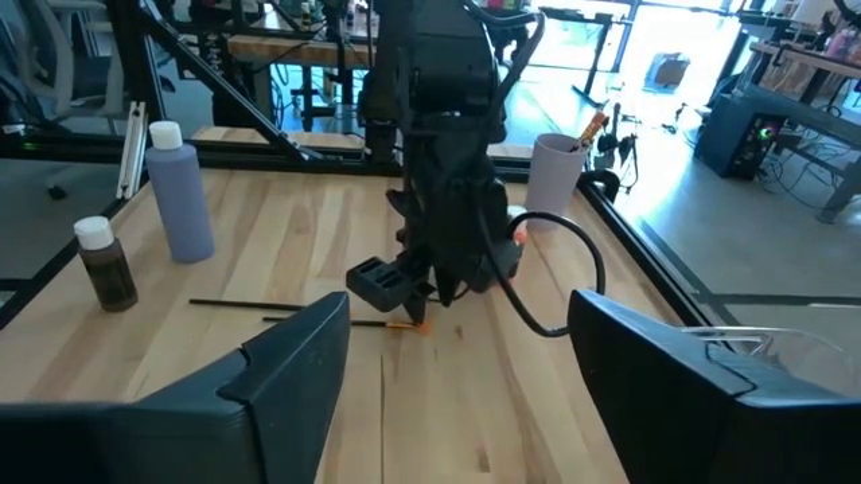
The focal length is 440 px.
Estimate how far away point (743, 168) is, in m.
3.105
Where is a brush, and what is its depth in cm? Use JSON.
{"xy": [249, 305], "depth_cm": 47.1}
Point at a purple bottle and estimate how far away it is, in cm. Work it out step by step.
Location: (179, 195)
Edges: (161, 121), (196, 260)
Size in the image = sqrt((196 - 161)**2 + (260 - 121)**2) = 143 px
Real size ~ 16.5 cm
Distance = focal length * real size / size in the image = 440 * 16.5 / 143 = 50.8 cm
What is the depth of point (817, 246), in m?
2.412
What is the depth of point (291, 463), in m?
0.069
